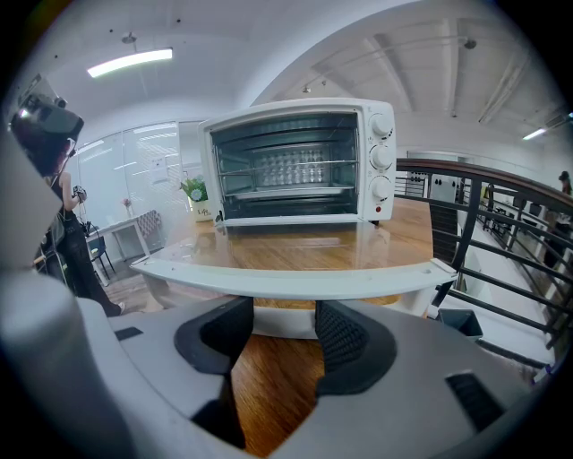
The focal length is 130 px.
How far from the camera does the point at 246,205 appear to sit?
0.330 meters

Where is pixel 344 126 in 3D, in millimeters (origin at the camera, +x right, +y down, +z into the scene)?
(128, -222, 244)

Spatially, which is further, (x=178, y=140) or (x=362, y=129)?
(x=178, y=140)

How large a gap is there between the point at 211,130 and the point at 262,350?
15.00 inches

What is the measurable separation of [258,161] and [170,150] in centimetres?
294.0

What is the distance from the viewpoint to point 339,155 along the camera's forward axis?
35.7 cm

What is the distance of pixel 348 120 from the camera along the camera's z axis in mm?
221

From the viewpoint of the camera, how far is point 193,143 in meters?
2.584

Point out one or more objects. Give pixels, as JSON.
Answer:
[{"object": "handle bar", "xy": [286, 281]}]

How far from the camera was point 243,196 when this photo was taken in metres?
0.306

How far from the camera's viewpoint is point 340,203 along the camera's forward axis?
0.951 feet

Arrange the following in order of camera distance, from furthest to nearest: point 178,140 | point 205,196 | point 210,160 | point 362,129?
point 178,140
point 205,196
point 210,160
point 362,129

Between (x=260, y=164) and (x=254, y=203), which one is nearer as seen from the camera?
(x=254, y=203)

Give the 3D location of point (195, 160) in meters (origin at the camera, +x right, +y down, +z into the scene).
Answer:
(-2.302, -1.694, 2.855)

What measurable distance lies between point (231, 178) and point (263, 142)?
13.7 cm

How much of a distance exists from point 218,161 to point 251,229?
7.07 inches

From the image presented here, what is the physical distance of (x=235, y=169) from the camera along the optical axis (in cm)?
37.1

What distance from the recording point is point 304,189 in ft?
0.930
